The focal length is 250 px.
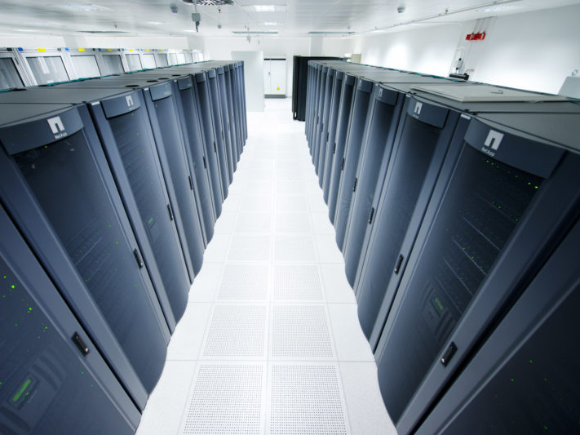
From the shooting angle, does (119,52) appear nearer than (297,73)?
Yes

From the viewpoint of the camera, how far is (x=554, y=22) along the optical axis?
516 centimetres

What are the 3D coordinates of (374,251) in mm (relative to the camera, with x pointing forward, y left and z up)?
(1947, -635, -262)

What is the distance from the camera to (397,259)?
5.05ft

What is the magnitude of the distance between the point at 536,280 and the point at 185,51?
12.7m

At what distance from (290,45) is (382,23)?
672 cm

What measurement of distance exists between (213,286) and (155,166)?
4.47 feet

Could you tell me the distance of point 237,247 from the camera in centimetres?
313

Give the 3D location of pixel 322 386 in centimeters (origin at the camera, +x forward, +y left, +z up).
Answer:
(183, -23, -122)

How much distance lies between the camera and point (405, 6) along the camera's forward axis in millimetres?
4524

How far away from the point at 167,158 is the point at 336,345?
203 cm

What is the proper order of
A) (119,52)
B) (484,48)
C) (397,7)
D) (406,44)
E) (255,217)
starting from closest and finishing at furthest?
(255,217)
(397,7)
(119,52)
(484,48)
(406,44)

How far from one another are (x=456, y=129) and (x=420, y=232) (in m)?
0.51

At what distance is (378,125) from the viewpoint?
1.88 m

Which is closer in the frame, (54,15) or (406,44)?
(54,15)

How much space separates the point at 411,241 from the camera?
1407 millimetres

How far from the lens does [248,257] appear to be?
9.81 feet

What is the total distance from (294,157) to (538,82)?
537 cm

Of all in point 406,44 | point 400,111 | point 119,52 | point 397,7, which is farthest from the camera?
point 406,44

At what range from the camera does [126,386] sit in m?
1.42

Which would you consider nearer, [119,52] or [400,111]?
[400,111]

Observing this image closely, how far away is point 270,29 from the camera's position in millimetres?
8929

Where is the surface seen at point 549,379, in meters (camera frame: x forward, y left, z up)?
(0.69, -0.69, -0.43)
